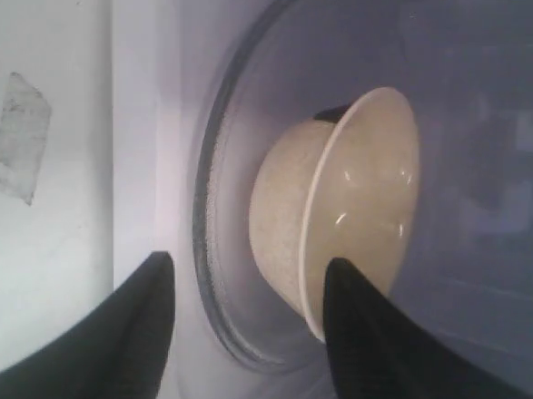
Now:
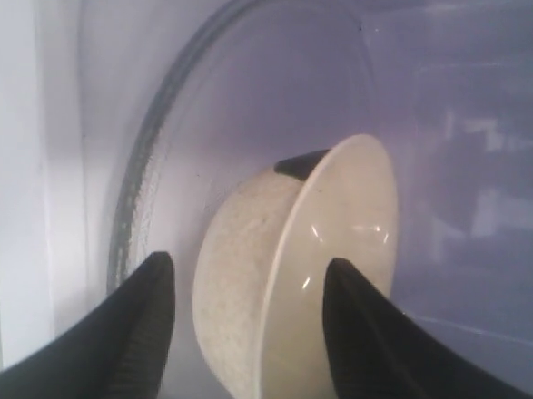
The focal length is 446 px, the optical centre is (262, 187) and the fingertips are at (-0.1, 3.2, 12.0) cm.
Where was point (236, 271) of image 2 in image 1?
[284, 195]
